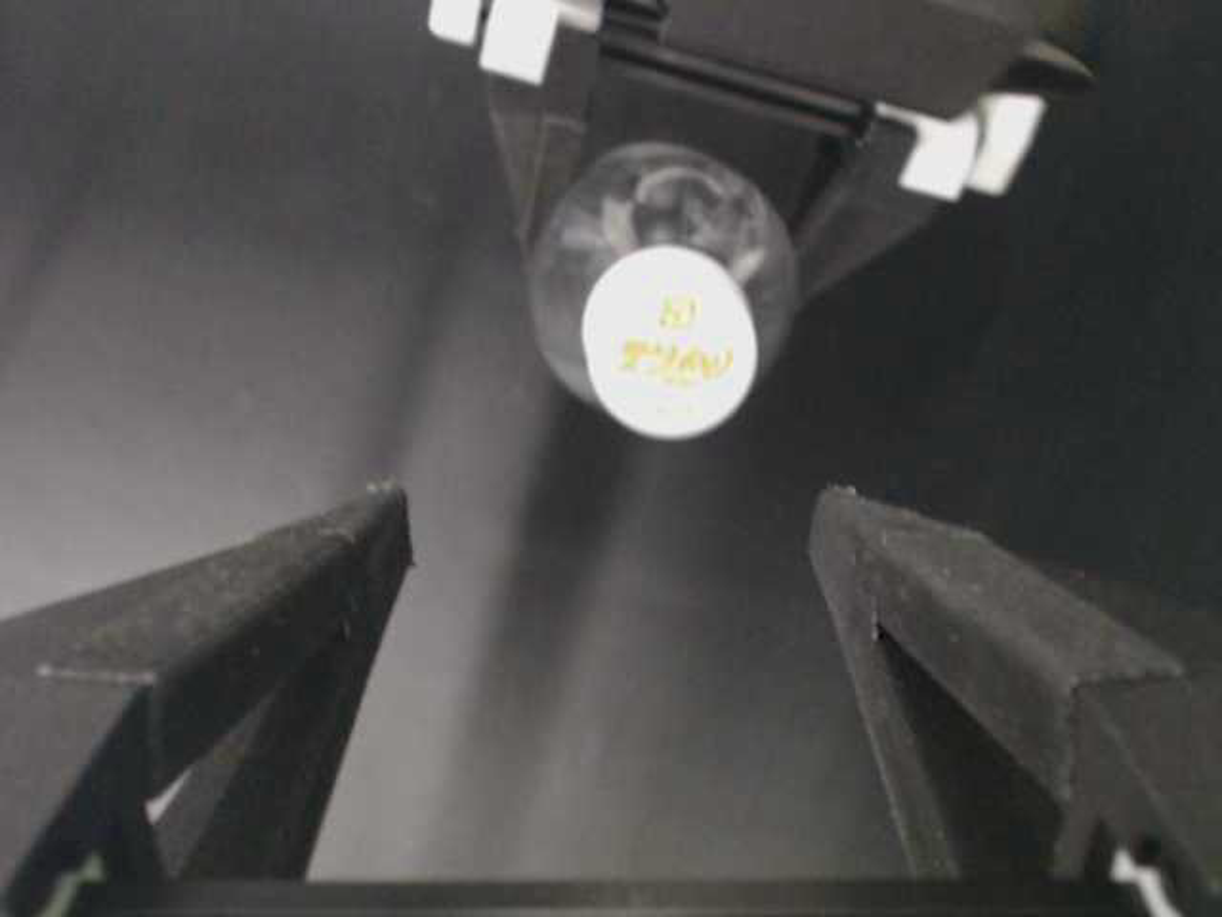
I'm about to grab the bottle cap at pixel <669, 342>. How wide is it?
It measures about 3.1 centimeters.
How far does the bottle cap at pixel <669, 342> lie from the point of view of this shot?
It's 22.3 centimeters away.
